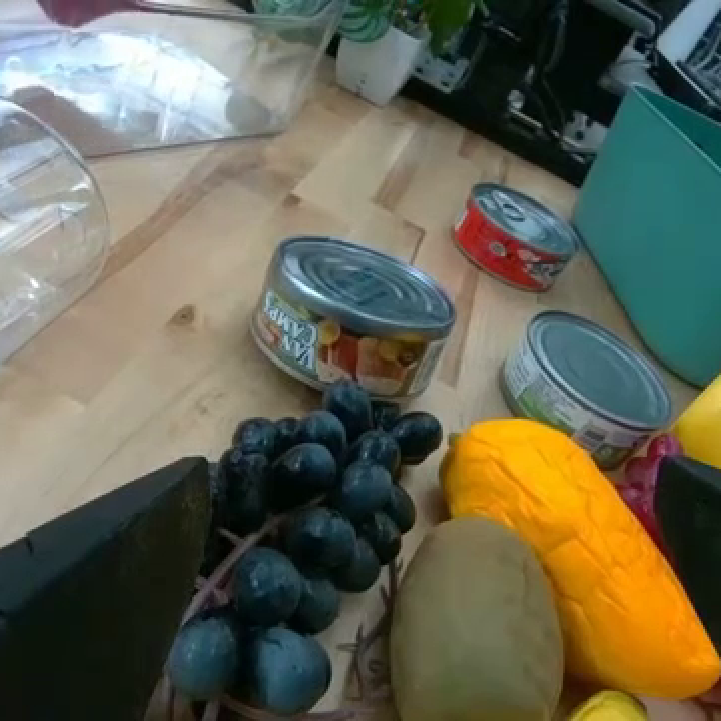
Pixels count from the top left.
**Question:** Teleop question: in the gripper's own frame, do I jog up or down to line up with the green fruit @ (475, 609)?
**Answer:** It's down in the gripper's frame.

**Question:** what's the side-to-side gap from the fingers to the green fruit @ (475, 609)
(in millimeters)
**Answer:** I'd say 16 millimeters to the right.

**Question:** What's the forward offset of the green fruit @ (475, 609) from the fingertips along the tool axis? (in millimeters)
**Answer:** About 47 millimeters.

